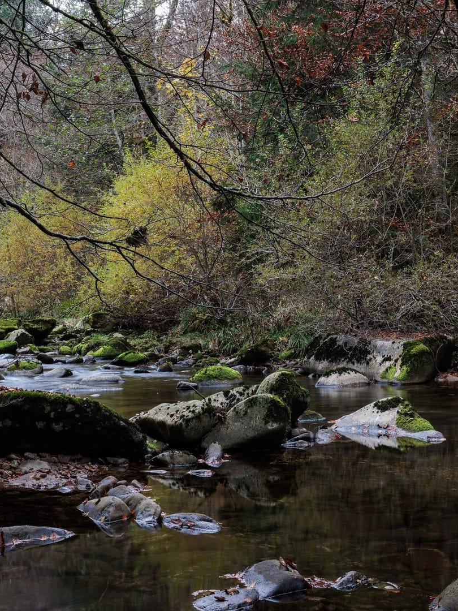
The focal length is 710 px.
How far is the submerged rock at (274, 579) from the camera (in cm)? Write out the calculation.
Endpoints: (244, 585), (299, 572)
True size ≈ 30.5 cm
Apparent size = sqrt((299 - 244)^2 + (585 - 572)^2) = 57 px
Distance = focal length * true size / apparent size = 710 * 30.5 / 57 = 379.9 cm
